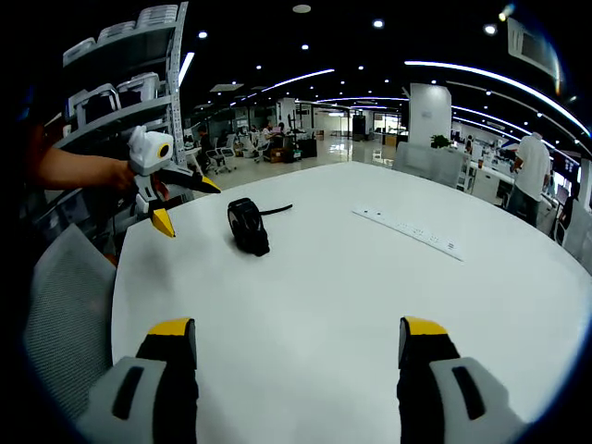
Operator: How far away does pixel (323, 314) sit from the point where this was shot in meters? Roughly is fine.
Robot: The camera sees pixel (323, 314) at a depth of 0.23 metres.
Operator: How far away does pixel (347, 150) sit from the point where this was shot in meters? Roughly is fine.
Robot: The camera sees pixel (347, 150) at a depth of 4.94 metres.
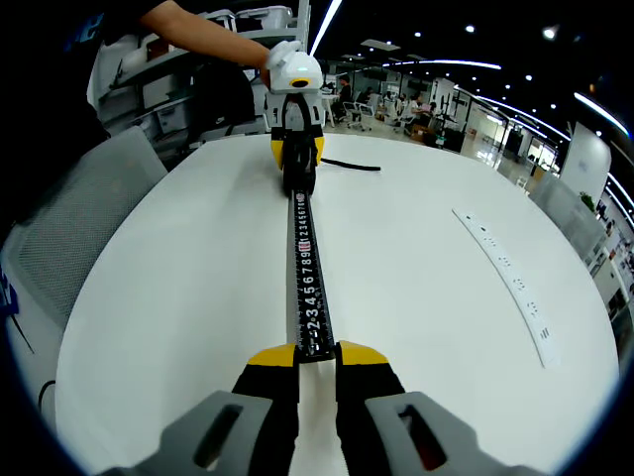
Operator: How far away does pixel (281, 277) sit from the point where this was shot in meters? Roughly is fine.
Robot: The camera sees pixel (281, 277) at a depth of 0.19 metres.
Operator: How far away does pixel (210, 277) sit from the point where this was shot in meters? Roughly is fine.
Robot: The camera sees pixel (210, 277) at a depth of 0.19 metres.
